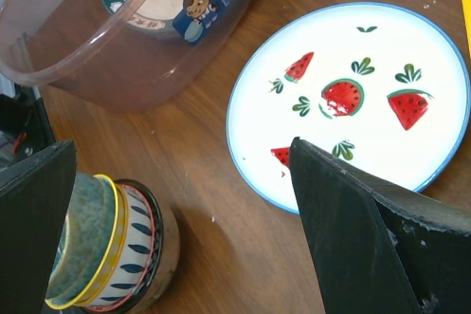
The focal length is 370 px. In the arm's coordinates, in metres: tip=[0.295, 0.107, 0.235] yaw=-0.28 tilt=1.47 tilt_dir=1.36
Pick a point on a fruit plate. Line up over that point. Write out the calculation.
Fruit plate: at (363, 80)
Spot straight below the gripper: (341, 246)
Offset right in the picture: about 0.055 m
Offset up in the picture: about 0.130 m
Picture right, in the arm's axes = (cos(yaw), sin(yaw)) = (cos(-0.28), sin(-0.28)) = (0.961, -0.276)
Picture up, in the arm's axes = (-sin(yaw), cos(yaw)) = (0.276, 0.961)
Move = offset right * picture right + offset up * picture up = 0.055 * (0.961, -0.276) + 0.130 * (0.276, 0.961) = (0.089, 0.110) m
Goal = tip + move = (0.295, 0.107) + (0.089, 0.110) = (0.384, 0.217) m
Length of the move = sqrt(0.089^2 + 0.110^2) = 0.141 m
Lined up before moving (within 0.02 m)? 0.141 >= 0.02, so no
